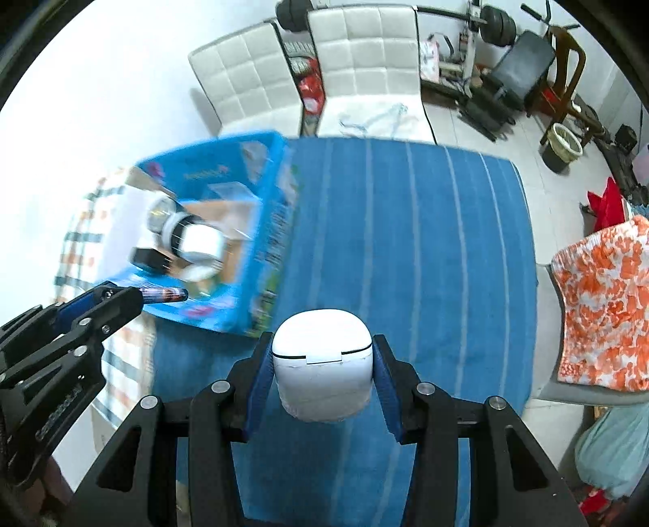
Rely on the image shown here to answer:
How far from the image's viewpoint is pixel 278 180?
28.1 cm

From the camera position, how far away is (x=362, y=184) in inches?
14.02

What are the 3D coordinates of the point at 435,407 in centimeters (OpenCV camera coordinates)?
(3.5, 4.1, 6.5)

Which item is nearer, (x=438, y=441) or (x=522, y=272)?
(x=438, y=441)

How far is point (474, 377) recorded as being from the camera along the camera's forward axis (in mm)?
257

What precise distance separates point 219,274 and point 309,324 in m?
0.29

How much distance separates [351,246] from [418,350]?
0.534 feet

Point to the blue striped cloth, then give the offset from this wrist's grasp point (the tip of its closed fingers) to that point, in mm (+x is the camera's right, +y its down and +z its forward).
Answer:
(406, 243), offset (111, -80, 191)

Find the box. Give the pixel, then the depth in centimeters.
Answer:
(276, 227), 29.8 centimeters

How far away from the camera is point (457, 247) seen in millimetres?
304

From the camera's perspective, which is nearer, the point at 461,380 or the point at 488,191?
the point at 461,380

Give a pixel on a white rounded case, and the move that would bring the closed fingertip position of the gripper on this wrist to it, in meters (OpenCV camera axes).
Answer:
(323, 365), offset (-0.001, 0.000, -0.031)

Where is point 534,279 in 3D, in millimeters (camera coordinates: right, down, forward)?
(307, 4, 267)

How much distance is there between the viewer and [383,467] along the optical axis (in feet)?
0.81

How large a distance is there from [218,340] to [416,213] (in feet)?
1.11

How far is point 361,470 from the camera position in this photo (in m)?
0.25

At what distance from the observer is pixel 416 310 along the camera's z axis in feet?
0.97

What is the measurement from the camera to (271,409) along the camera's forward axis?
299 millimetres

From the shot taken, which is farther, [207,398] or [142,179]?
[142,179]

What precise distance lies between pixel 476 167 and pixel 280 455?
528 millimetres
